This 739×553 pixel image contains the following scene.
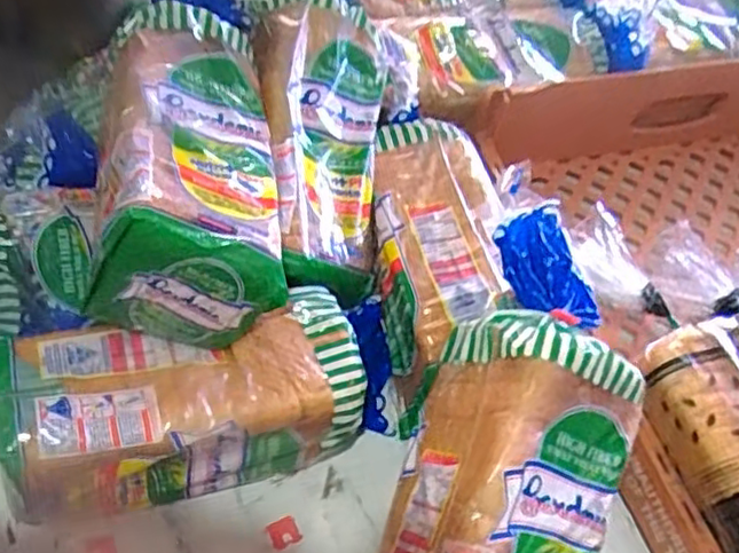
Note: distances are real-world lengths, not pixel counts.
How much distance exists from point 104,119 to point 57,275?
0.555 feet

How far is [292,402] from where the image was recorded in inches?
20.44

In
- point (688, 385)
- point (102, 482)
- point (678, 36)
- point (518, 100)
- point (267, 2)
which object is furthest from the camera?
point (678, 36)

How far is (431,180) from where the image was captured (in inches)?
26.48

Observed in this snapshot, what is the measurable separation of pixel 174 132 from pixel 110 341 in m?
0.161

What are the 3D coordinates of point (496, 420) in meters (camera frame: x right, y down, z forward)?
(0.082, 0.096, 0.488)

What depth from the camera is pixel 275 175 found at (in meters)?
0.585

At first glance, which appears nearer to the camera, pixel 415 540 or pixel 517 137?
pixel 415 540

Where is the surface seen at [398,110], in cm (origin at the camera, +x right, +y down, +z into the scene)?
(2.4, -15.4, 71.4)

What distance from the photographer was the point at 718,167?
904 mm

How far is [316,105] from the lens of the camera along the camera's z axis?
2.083 ft

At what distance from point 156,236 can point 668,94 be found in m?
0.625

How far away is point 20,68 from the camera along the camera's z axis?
722 mm

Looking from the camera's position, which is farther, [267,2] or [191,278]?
[267,2]

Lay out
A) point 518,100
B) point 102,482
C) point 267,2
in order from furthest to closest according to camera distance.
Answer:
point 518,100 → point 267,2 → point 102,482

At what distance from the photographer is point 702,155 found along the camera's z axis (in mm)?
908

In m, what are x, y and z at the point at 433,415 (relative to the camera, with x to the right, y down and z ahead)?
(0.046, 0.104, 0.544)

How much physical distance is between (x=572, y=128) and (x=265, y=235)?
17.81 inches

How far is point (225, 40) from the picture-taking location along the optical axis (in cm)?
62.9

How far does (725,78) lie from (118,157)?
68.2 cm

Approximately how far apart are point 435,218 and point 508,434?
23.2 centimetres

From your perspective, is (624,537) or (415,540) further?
(624,537)

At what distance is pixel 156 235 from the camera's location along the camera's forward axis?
465 millimetres
